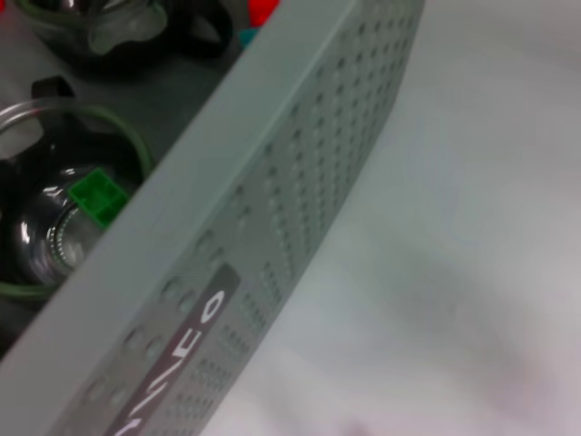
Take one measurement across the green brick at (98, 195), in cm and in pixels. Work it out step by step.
Actual size ≈ 1.6 cm
Edges: (85, 211), (113, 180)
Apparent size = sqrt((113 - 85)^2 + (211 - 180)^2) = 42 px
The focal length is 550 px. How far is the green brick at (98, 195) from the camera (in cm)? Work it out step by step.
Depth = focal length * actual size / apparent size = 550 * 1.6 / 42 = 21.0 cm
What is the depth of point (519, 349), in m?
0.214
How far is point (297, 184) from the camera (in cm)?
13.7
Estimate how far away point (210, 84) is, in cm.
25.7
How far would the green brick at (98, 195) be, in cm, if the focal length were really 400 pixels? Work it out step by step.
Depth = focal length * actual size / apparent size = 400 * 1.6 / 42 = 15.2 cm
